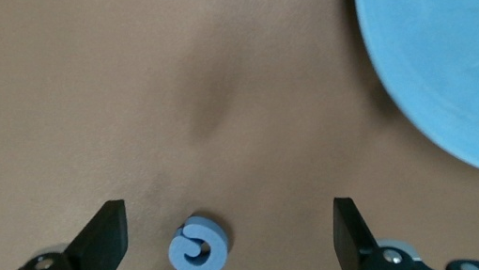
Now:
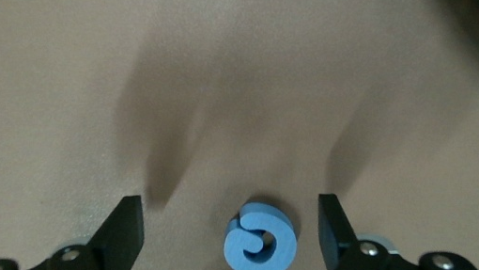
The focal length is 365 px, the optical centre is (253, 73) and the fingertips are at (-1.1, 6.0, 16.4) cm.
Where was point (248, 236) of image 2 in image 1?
[188, 243]
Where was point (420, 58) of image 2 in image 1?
[336, 109]
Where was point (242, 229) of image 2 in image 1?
[184, 236]
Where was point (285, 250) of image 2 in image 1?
[218, 257]
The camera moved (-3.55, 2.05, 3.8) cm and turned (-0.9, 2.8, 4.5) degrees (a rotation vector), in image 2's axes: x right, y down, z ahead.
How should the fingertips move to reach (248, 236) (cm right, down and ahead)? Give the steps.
In image 1: (188, 243)
Lens distortion: small
Without the rotation = (188, 243) rotated by (0.9, -2.8, -4.5) degrees = (183, 243)
Parallax in x = 183 - 248 = -65 px
Pixels from centre = 183 - 253 = -70 px
Depth = (focal length * move right - pixels from centre * move ahead) / parallax = (365 * (-3.55) - (-70) * 3.8) / (-65) = (-1295.75 - (-266)) / (-65) = -1029.75 / (-65) = 15.8 cm
Right of the camera = (x - centre x) * depth / focal length = (248 - 253) * 15.8 / 365 = -0.2 cm
Down from the camera = (y - centre y) * depth / focal length = (236 - 73) * 15.8 / 365 = 7.1 cm
From the fingertips = (right, down, depth) - fingertips = (-0.2, 7.1, 15.8) - (-1.1, 6.0, 16.4) = (0.9, 1.1, -0.6) cm
Between the fingers? maybe
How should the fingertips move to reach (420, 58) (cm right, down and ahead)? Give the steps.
In image 1: (336, 109)
Lens distortion: small
Without the rotation = (336, 109) rotated by (0.9, -2.8, -4.5) degrees = (320, 97)
Parallax in x = 320 - 420 = -100 px
Pixels from centre = 320 - 253 = 67 px
Depth = (focal length * move right - pixels from centre * move ahead) / parallax = (365 * (-3.55) - 67 * 3.8) / (-100) = (-1295.75 - 254.6) / (-100) = -1550.35 / (-100) = 15.5 cm
Right of the camera = (x - centre x) * depth / focal length = (420 - 253) * 15.5 / 365 = 7.1 cm
Down from the camera = (y - centre y) * depth / focal length = (58 - 73) * 15.5 / 365 = -0.6 cm
From the fingertips = (right, down, depth) - fingertips = (7.1, -0.6, 15.5) - (-1.1, 6.0, 16.4) = (8.2, -6.6, -0.9) cm
Between the fingers? no
